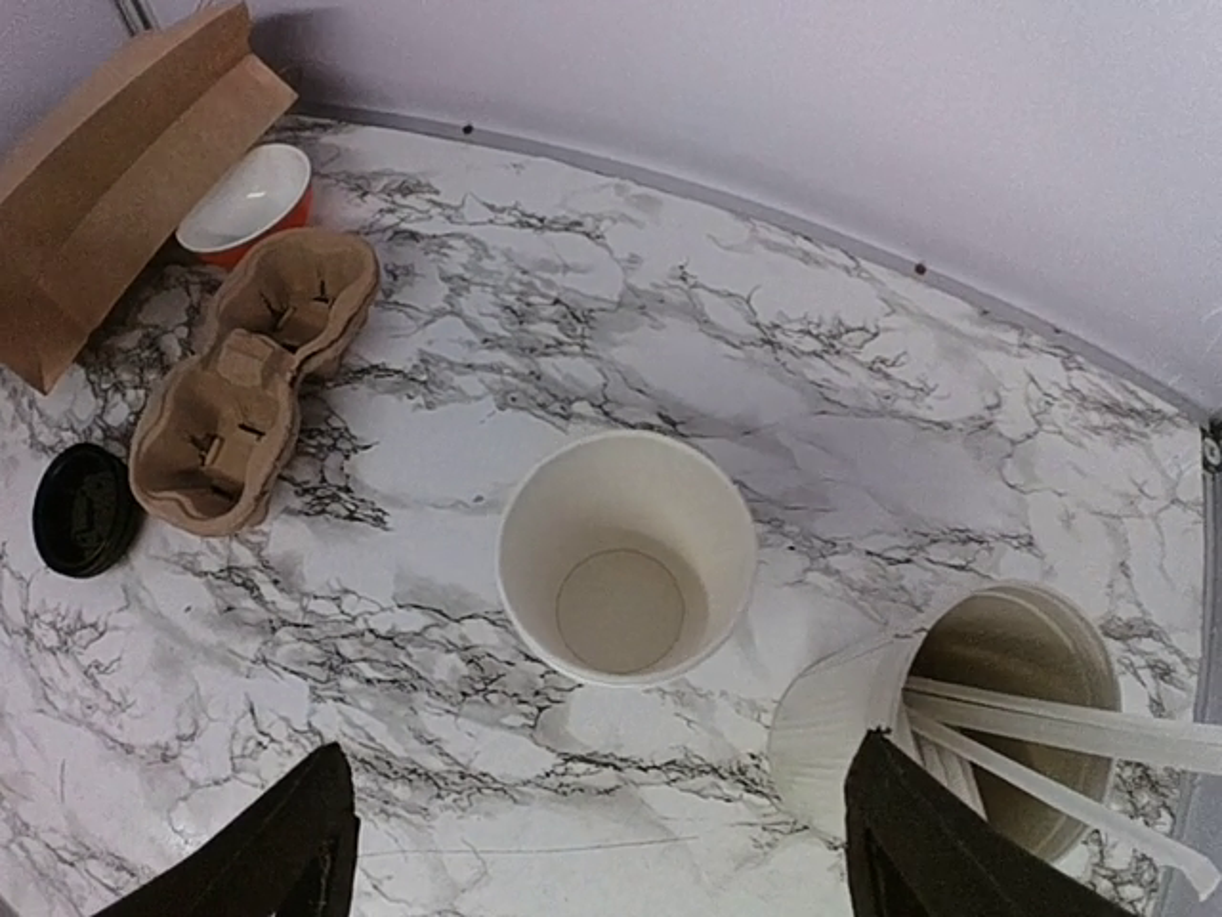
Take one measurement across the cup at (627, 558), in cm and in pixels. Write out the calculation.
Physical span ≈ 8.7 cm
Opposite edges: (499, 558), (755, 558)
Span in the image = 755 − 499 = 256 px
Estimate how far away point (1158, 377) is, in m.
0.421
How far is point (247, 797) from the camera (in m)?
0.301
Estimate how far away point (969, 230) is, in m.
0.424
